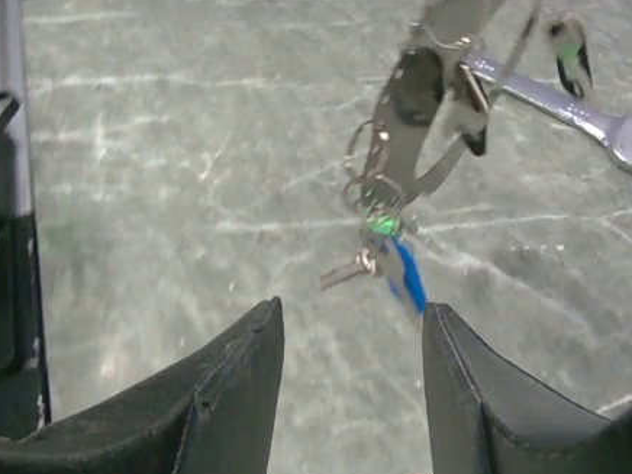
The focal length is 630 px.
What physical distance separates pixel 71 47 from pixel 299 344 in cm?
34.1

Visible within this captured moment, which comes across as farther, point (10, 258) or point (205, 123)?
point (205, 123)

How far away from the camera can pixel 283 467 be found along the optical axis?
13.46 inches

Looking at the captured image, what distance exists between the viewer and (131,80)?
0.52 metres

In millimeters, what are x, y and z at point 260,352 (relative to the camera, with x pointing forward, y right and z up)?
(117, -10, -21)

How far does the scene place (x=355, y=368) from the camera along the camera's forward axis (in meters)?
0.36

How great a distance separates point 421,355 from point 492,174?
0.14 meters

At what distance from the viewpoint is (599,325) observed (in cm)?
35.7

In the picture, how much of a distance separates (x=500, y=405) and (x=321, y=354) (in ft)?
0.98

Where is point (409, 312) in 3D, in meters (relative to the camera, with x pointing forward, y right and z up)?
(0.377, 0.057, -0.046)

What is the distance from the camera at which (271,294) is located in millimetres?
397

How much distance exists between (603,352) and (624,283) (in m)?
0.05

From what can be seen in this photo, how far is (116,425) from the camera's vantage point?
0.08 meters

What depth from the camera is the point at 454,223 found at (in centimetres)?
40.7

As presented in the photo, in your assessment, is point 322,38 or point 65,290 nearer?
point 65,290

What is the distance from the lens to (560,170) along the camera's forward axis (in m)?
0.42

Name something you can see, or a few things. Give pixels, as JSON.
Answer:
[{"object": "keyring", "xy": [422, 89]}, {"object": "keys", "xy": [386, 255]}]

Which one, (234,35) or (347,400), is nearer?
(347,400)
